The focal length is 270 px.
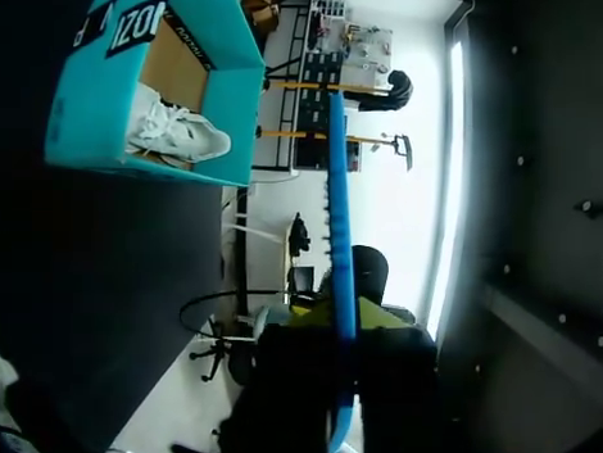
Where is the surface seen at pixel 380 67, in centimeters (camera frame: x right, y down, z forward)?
(88.9, -190.3, 272.7)

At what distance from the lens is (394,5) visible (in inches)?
94.39

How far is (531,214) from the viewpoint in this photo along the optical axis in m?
2.21

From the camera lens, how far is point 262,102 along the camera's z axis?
2832 millimetres

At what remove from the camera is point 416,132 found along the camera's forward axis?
9.391 ft

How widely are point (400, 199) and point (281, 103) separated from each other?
177.9 centimetres

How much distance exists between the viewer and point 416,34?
263.6cm

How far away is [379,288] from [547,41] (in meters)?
3.49

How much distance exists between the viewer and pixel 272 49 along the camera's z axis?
2.75 meters

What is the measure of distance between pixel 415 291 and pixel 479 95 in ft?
8.65

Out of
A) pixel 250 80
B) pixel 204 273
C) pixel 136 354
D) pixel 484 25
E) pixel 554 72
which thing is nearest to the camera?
pixel 136 354

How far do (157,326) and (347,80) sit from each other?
9.763ft

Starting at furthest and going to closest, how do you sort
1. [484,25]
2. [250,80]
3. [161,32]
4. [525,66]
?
[484,25] → [525,66] → [250,80] → [161,32]

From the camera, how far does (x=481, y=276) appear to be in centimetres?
284.3

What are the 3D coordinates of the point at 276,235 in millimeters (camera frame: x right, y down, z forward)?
(-293, 105, 3151)

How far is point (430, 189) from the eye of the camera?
2964 millimetres

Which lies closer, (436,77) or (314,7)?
(314,7)

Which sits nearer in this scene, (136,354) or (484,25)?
(136,354)

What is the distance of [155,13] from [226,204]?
9.146ft

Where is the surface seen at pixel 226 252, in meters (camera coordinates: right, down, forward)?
(-0.846, 0.293, 2.951)

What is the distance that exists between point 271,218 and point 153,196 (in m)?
2.69

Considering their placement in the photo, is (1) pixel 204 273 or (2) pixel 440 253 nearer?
(1) pixel 204 273

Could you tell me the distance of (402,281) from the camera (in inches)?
124.13
